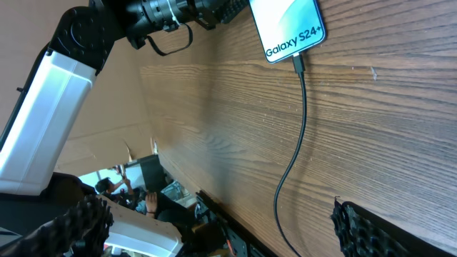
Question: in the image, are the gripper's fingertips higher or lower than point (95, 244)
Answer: Higher.

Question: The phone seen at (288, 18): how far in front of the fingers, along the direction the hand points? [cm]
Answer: 24 centimetres.

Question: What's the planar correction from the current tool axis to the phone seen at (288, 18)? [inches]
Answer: Right 3 inches; up 3 inches.

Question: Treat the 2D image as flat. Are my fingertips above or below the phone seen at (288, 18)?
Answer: Below.

